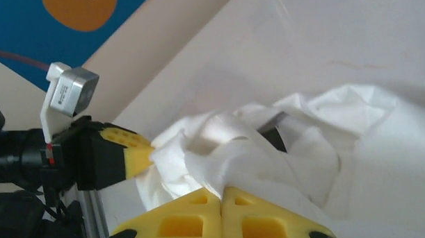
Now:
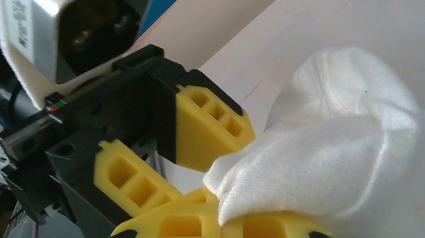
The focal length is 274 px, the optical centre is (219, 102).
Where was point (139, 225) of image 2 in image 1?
on the gripper
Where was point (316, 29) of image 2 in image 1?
[224, 57]
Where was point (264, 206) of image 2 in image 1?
moved
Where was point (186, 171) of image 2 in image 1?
[122, 196]
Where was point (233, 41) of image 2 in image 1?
[158, 77]
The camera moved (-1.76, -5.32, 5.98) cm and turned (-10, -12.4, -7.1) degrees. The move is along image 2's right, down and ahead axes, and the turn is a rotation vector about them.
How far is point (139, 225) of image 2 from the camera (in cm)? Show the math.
Match in image 1: it moves with the camera, so can't triangulate
Estimated depth ≈ 6.6 cm
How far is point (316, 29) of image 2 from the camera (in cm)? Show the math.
Match in image 1: (224, 57)
Lens distortion: small
With the camera's turn undone = (224, 57) rotated by (10, 12.4, 7.1) degrees = (295, 9)
Parallax in x = 295 − 316 = -21 px
Pixels from centre = 295 − 219 = 76 px
Depth = (focal length × move right − pixels from centre × move ahead) ÷ parallax = (274 × (-1.76) − 76 × 5.98) ÷ (-21) = (-482.24 − 454.48) ÷ (-21) = -936.72 ÷ (-21) = 44.6 cm
